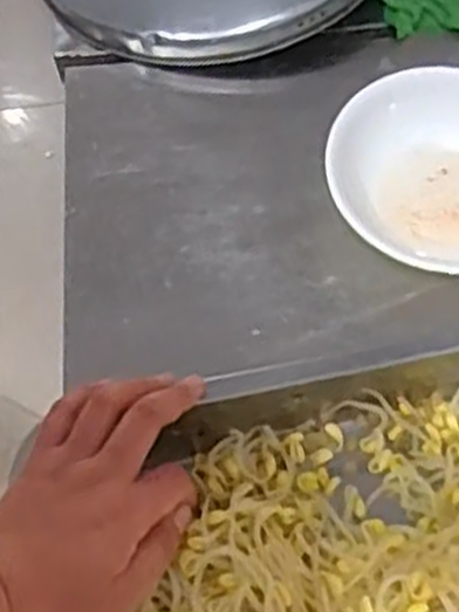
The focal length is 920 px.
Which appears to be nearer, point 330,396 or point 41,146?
point 330,396

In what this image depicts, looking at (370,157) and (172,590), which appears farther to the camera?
(370,157)

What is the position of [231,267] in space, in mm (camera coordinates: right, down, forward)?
(1, -27, 617)

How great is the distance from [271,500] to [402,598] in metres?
0.084

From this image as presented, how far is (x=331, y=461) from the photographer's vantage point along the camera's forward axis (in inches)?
21.88

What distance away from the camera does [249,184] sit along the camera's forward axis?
0.644m

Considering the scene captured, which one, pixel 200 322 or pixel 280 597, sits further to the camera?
pixel 200 322

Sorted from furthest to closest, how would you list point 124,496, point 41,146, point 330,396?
1. point 41,146
2. point 330,396
3. point 124,496

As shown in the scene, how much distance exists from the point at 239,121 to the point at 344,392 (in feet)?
0.754

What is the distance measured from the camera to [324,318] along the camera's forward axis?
1.974ft

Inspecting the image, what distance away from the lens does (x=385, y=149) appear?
624 millimetres

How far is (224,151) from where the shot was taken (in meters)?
0.655

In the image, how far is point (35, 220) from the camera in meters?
1.853

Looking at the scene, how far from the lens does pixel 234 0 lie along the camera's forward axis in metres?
0.686

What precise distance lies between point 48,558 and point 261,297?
22.4cm

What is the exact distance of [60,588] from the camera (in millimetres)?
451

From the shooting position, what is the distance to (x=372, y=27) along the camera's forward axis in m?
0.714

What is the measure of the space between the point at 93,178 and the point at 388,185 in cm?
20.8

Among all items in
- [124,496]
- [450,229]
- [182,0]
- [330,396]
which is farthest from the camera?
[182,0]

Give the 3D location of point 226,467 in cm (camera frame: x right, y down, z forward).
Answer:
(-0.2, 9.2, 54.7)

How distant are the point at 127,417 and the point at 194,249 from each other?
171mm

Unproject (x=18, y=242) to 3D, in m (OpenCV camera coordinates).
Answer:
(-0.434, -0.131, 1.876)

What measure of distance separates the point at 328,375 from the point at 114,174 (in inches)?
8.85
